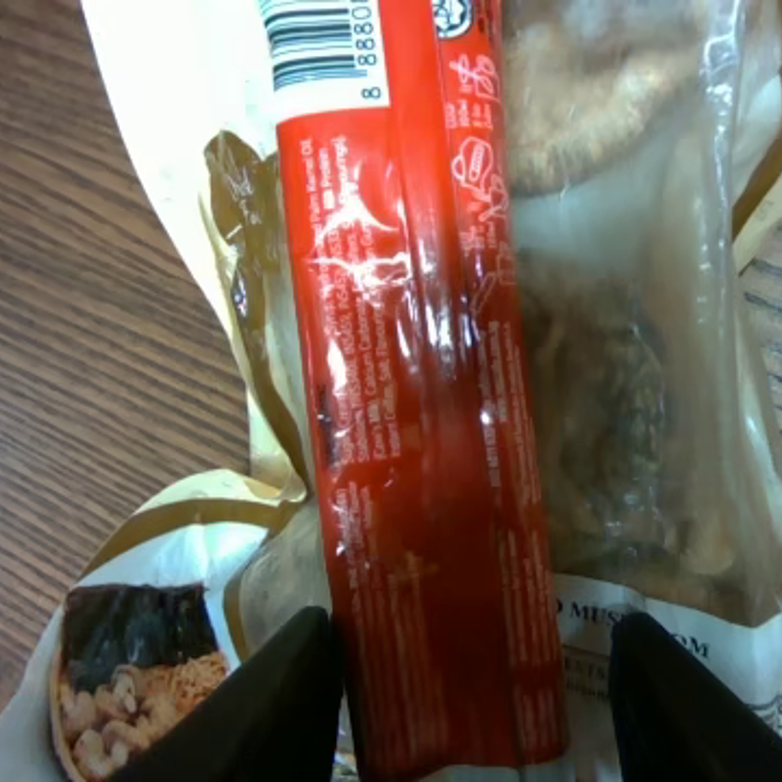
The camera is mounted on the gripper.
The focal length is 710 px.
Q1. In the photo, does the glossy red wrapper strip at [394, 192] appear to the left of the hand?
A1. yes

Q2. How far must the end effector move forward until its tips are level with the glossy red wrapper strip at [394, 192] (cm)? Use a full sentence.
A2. In the pointing direction, the distance still to close between the jaws and the glossy red wrapper strip at [394, 192] is 1.7 cm.

